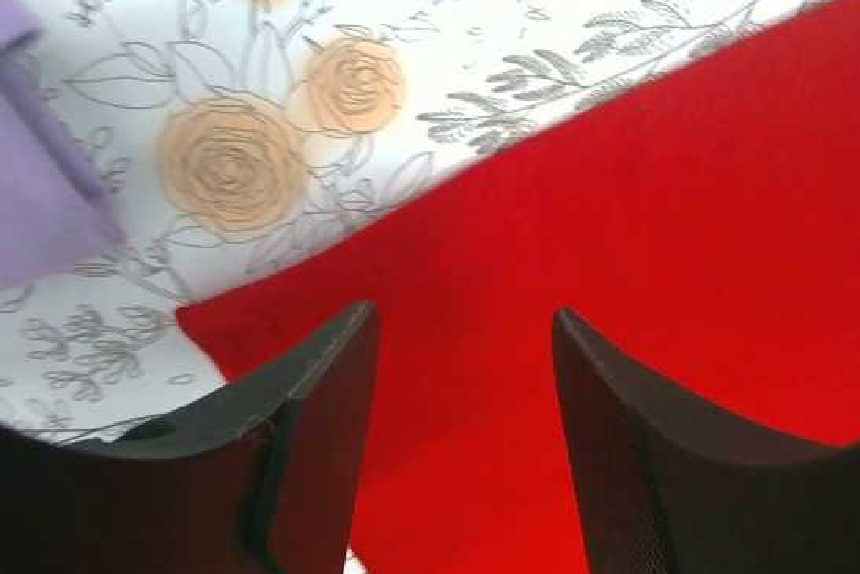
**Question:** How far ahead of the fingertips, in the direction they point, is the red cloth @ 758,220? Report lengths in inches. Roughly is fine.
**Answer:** Close to 2in.

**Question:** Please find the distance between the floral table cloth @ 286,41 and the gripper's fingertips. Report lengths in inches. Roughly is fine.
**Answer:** Around 3in, I'd say.

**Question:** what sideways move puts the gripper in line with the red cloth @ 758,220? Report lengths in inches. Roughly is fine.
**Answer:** About 4in right.

